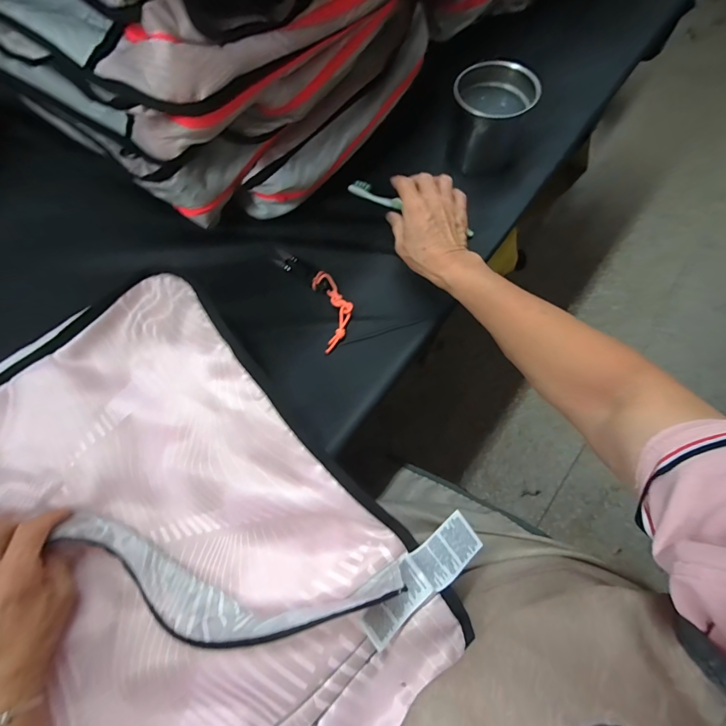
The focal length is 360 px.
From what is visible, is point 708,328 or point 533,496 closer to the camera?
point 533,496

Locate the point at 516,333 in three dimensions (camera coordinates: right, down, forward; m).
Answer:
(0.155, -0.029, 0.361)

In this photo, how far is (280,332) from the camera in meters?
0.431

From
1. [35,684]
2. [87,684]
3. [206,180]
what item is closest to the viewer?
[35,684]

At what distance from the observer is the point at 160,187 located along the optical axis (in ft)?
1.292

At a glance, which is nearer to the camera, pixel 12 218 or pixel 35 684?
pixel 35 684

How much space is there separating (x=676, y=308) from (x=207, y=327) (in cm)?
155.9

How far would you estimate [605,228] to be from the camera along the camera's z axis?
4.342 feet

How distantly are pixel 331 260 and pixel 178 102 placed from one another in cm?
22.5

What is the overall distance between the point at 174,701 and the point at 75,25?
24.10 inches

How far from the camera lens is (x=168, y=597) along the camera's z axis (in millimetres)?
316

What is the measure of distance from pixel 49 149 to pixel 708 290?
6.329ft

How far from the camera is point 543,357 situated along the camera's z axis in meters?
0.348

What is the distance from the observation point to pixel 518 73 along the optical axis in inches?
17.81

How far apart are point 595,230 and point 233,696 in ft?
5.269

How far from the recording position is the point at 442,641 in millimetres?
318

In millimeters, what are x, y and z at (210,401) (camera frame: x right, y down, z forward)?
(-146, 37, 342)

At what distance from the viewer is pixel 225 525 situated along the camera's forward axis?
346mm

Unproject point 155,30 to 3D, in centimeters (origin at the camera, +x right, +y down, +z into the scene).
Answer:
(-16.3, -26.2, 28.2)

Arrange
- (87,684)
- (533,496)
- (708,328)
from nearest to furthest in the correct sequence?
(87,684), (533,496), (708,328)

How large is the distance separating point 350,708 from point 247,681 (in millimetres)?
88

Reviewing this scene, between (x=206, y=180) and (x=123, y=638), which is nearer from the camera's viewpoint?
(x=123, y=638)

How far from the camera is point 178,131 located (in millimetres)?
353
